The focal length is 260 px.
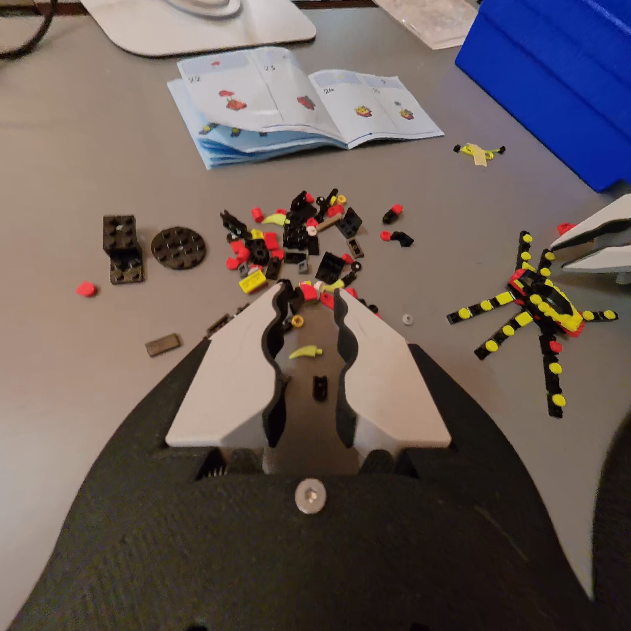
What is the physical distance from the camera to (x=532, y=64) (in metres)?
0.32

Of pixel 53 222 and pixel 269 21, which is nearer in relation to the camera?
pixel 53 222

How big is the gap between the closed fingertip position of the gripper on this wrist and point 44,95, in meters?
0.25

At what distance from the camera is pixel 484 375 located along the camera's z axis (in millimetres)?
193

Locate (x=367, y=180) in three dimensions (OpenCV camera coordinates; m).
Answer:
(0.048, -0.125, 0.244)

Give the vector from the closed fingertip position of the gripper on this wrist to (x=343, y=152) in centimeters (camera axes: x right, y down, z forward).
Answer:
(2.7, -14.0, 9.8)

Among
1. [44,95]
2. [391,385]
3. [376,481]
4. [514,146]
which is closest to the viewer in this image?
[376,481]

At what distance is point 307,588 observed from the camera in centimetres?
4.0

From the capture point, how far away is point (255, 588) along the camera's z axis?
40 mm

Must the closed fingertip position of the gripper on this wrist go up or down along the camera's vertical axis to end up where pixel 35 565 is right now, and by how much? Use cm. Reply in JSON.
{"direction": "down", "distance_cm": 11.7}

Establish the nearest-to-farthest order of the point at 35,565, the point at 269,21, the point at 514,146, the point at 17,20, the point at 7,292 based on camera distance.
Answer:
the point at 35,565 < the point at 7,292 < the point at 17,20 < the point at 269,21 < the point at 514,146

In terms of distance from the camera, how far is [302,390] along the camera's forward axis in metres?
0.16

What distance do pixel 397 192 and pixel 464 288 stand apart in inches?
4.22

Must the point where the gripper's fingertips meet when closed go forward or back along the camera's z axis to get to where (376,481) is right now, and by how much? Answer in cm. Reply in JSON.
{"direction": "back", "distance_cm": 10.0}

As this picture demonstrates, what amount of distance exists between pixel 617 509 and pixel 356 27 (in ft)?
1.83

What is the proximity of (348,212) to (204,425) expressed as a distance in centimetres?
18.4

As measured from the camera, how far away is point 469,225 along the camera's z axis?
0.25m

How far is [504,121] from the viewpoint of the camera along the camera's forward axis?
350mm

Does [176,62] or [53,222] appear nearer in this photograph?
[53,222]

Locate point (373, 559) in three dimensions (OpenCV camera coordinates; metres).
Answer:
(0.009, 0.039, 0.043)

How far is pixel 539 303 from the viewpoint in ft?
0.68

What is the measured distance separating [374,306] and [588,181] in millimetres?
370

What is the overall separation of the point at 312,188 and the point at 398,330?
0.452 feet

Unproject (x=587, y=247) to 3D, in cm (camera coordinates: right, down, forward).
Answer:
(29.8, -7.4, 29.0)

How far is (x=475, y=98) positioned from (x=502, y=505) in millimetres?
480

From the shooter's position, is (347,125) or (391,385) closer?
(391,385)

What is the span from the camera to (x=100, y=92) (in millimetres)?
208
